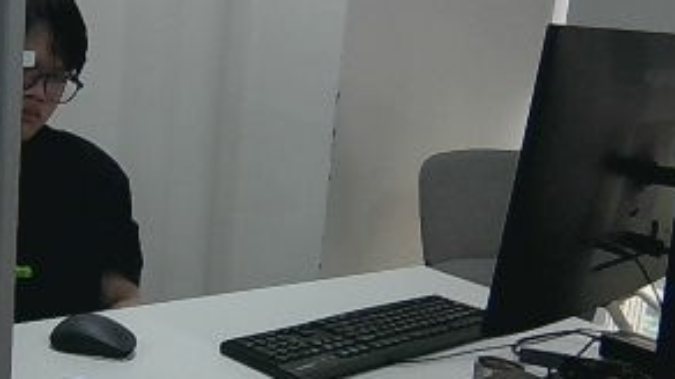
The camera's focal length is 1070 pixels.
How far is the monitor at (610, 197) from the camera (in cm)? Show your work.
Real size ≈ 31.7 cm
Endpoints: (592, 313), (638, 30)
Apparent size = √((638 − 592)² + (313 − 30)²) = 287 px
Distance from the camera = focal length × real size / apparent size = 1070 × 31.7 / 287 = 118.2 cm
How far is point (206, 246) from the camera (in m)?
2.751
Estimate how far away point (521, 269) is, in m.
1.053
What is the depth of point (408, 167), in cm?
264.5
